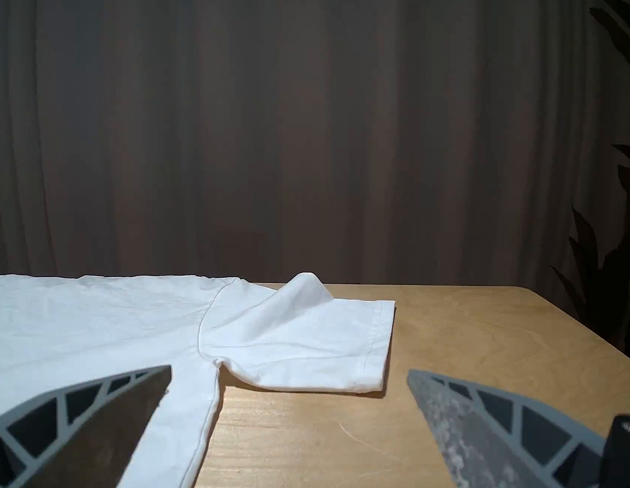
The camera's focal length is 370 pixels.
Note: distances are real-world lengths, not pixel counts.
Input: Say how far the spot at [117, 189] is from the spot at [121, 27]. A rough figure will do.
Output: 17 inches
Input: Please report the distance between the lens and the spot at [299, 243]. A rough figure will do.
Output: 41 inches
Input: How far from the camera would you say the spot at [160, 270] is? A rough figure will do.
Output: 41 inches
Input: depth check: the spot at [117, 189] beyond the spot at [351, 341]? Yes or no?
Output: yes
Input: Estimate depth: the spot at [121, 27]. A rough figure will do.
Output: 34 inches
